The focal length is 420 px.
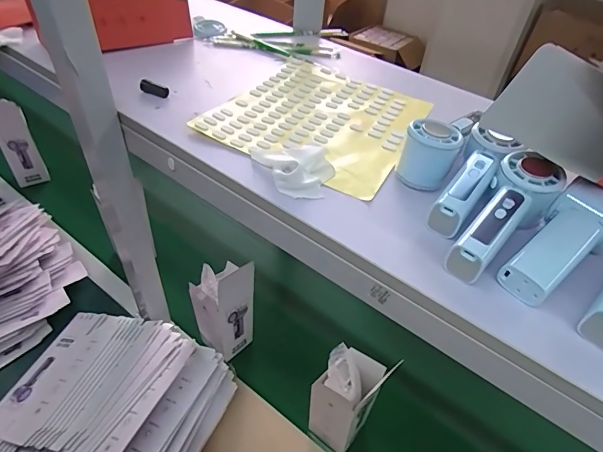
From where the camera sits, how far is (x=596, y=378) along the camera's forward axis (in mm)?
325

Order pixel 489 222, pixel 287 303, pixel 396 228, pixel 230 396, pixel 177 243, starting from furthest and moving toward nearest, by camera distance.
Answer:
pixel 177 243 → pixel 287 303 → pixel 230 396 → pixel 396 228 → pixel 489 222

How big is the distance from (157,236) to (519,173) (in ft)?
3.207

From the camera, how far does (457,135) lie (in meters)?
0.427

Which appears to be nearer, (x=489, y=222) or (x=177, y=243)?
(x=489, y=222)

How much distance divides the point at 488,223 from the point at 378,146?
18.5 cm

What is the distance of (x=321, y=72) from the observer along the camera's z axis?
63.6 centimetres

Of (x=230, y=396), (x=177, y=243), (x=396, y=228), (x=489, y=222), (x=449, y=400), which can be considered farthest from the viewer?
(x=177, y=243)

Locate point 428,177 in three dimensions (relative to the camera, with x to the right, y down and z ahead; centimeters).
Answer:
(13.7, -5.2, 44.7)

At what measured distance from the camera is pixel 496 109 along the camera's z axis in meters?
0.373

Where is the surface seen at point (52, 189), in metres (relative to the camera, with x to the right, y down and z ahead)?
(-0.664, -0.096, 1.112)

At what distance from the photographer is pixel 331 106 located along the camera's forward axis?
1.868 feet

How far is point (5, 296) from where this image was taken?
0.795 metres

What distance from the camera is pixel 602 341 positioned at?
318 millimetres

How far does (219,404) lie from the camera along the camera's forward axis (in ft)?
2.253

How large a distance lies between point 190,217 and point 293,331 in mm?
397

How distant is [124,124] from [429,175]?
37.3 cm

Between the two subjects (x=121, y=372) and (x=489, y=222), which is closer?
(x=489, y=222)

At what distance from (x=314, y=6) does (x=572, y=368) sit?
678 millimetres

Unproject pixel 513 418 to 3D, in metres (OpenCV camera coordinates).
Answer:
(0.428, 0.387, 0.839)

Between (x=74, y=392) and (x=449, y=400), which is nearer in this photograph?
(x=74, y=392)

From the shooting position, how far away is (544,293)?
34.1cm

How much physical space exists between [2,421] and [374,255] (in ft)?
2.207
